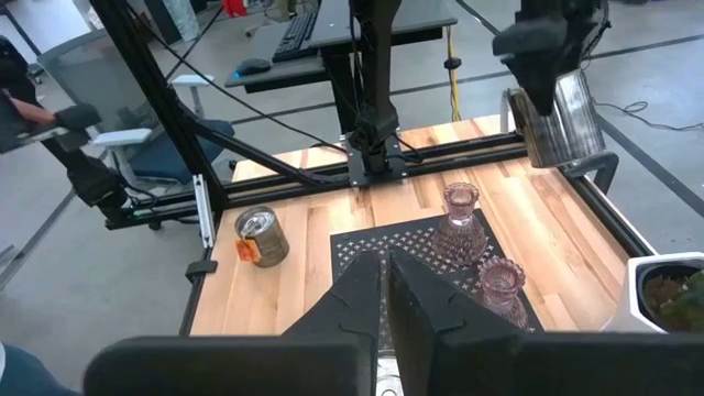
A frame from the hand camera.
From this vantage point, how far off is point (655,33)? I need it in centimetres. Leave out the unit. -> 288.3
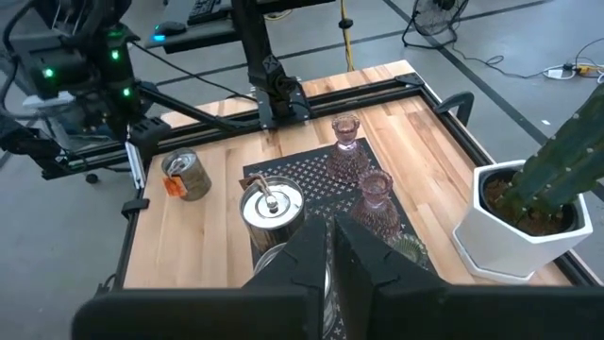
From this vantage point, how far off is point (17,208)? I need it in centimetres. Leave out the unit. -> 200.2
